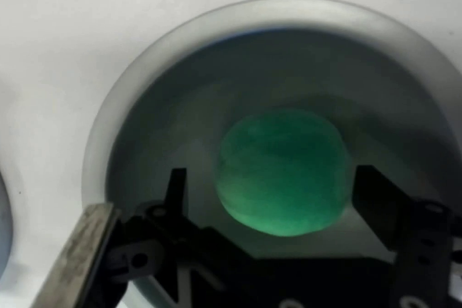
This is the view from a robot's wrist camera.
(1) Does a 0.13 m opening suffice to grasp the green plush toy across its width?
Solution: Yes.
(2) The sink is how far from the camera?
Solution: 0.129 m.
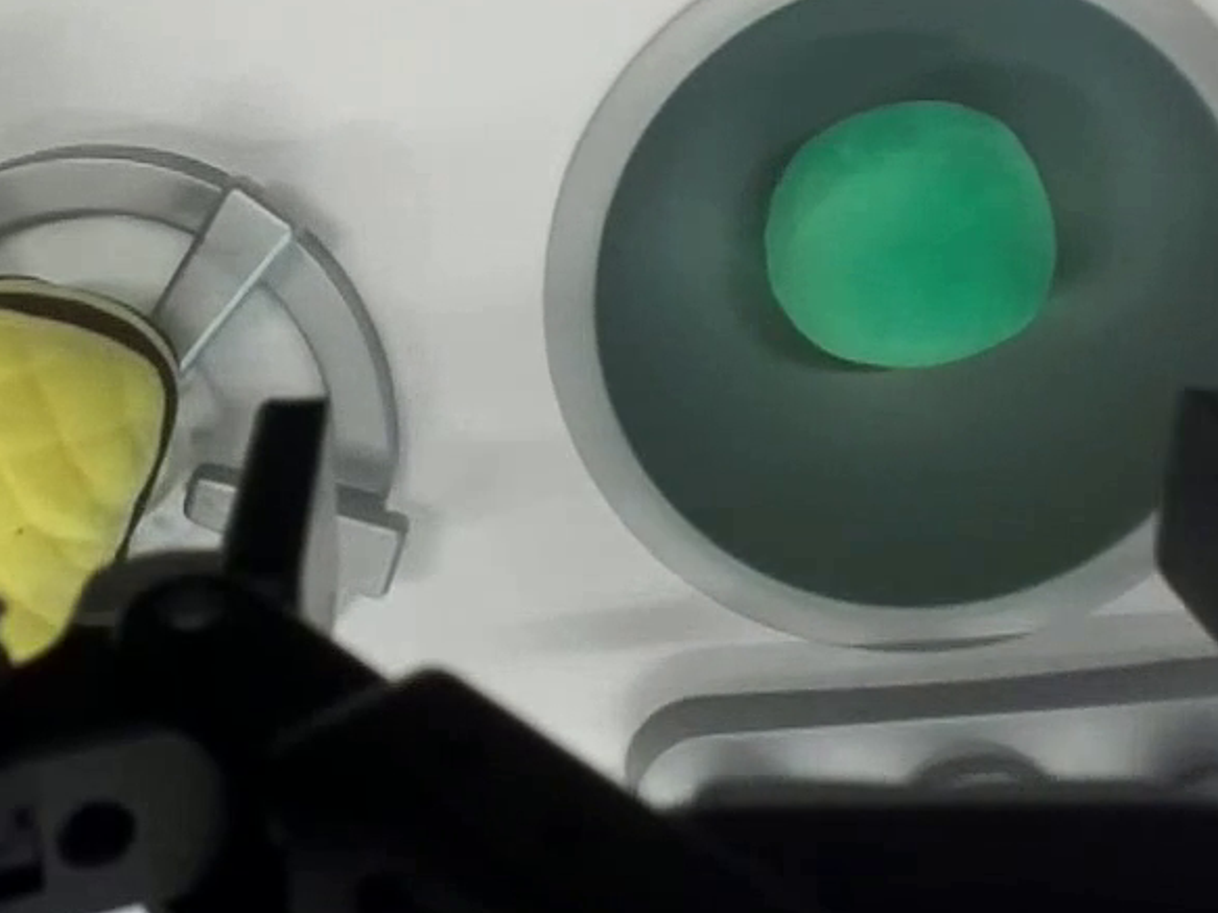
(3) Does a 0.09 m opening suffice to grasp the green toy across its width?
Solution: Yes.
(4) The green toy is how far from the camera?
Solution: 0.347 m.
